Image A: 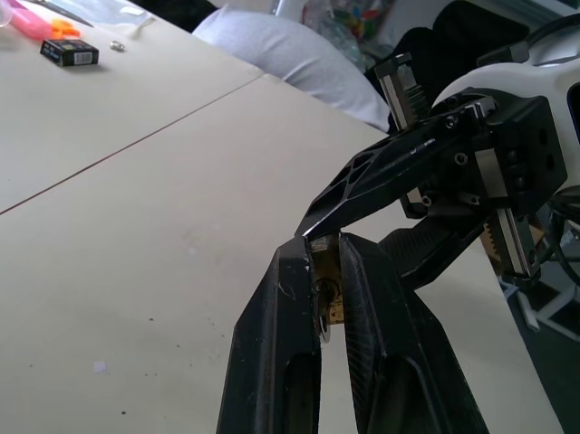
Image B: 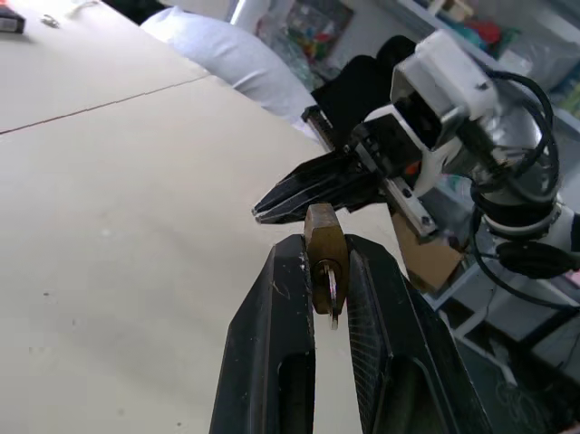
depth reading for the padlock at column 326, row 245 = 9.1 cm.
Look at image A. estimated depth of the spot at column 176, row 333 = 18.9 cm.
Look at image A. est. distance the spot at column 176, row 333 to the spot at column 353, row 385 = 14.0 cm.
